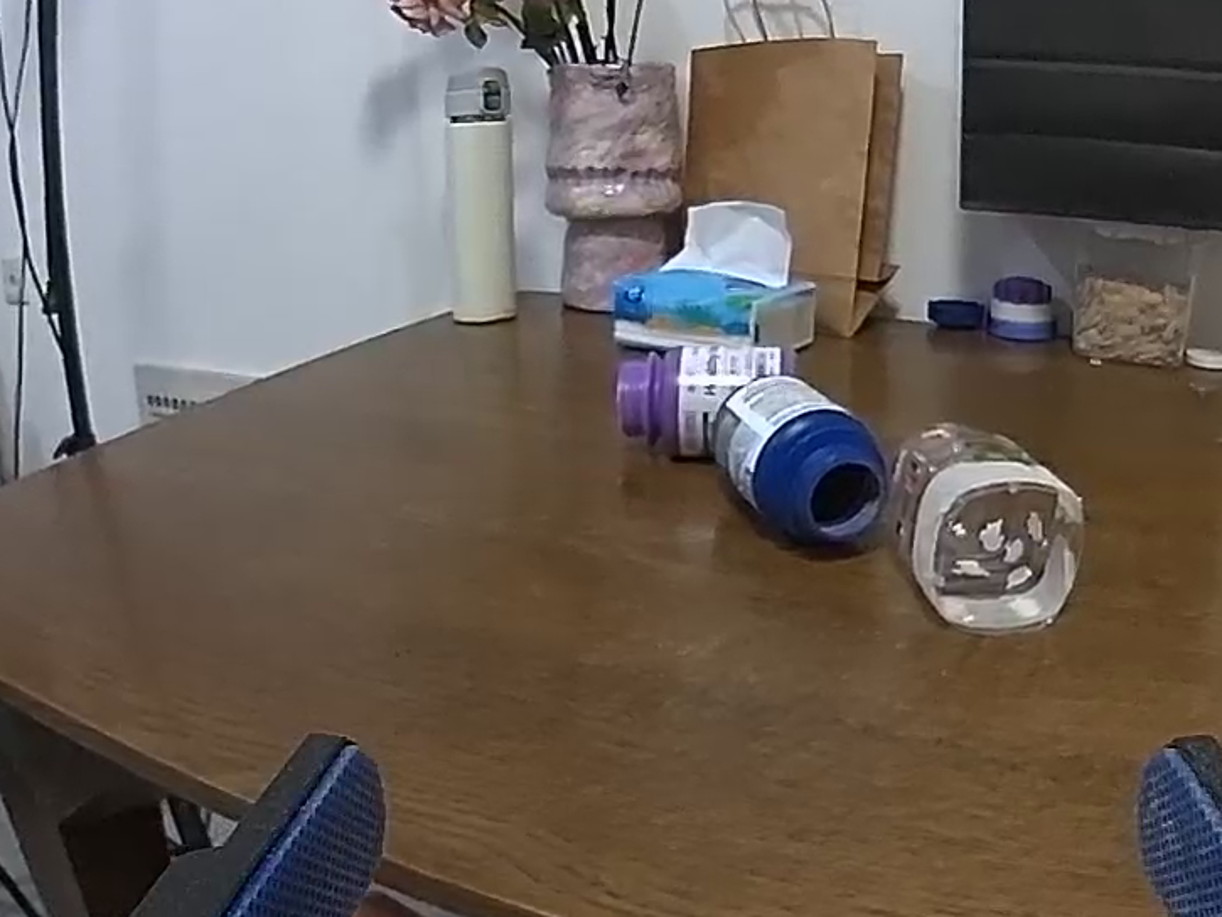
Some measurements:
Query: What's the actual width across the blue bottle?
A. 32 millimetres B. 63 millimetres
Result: B
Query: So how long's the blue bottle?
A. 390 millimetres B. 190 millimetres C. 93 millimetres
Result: C
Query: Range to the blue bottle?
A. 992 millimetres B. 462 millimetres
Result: B
